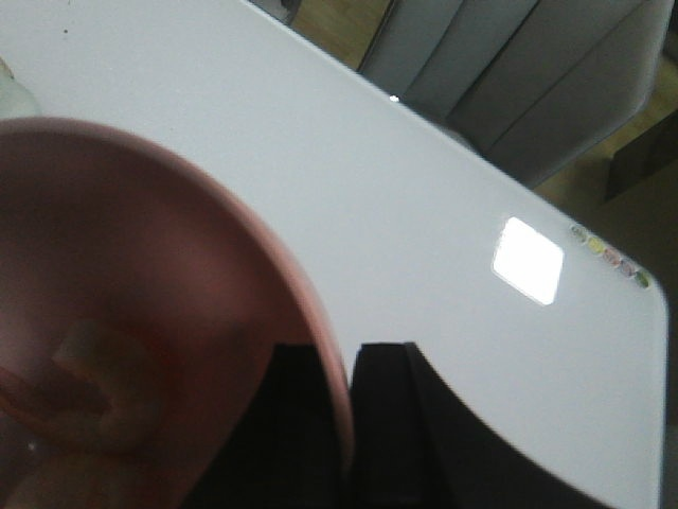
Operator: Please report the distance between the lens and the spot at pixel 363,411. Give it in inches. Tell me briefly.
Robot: Maybe 3.4 in.
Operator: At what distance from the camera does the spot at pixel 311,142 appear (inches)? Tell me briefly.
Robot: Roughly 22.9 in from the viewpoint.
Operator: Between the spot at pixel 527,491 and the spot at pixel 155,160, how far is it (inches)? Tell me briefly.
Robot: Straight line: 4.0 in.
